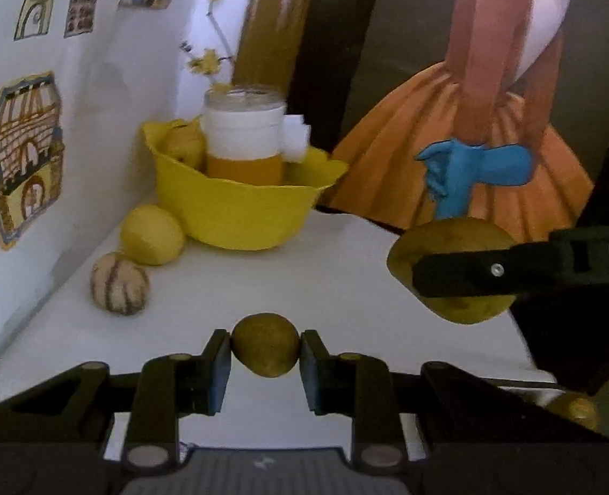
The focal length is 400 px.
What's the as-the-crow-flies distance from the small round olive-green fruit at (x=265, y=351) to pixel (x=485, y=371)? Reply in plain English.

It's about 30.7 centimeters.

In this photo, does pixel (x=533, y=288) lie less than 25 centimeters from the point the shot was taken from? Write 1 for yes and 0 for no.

1

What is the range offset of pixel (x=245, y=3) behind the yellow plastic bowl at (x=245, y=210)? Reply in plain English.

Just about 6.8 centimeters.

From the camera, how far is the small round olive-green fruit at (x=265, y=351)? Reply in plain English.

Close to 13.7 centimeters.

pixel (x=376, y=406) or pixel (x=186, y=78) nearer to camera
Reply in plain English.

Going with pixel (x=376, y=406).

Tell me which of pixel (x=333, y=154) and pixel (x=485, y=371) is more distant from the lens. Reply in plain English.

Pixel (x=333, y=154), it's more distant.

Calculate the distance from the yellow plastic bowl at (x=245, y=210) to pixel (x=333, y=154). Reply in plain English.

It comes to 42.9 centimeters.

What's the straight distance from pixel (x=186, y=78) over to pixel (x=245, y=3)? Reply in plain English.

Around 12.4 centimeters, point to point.

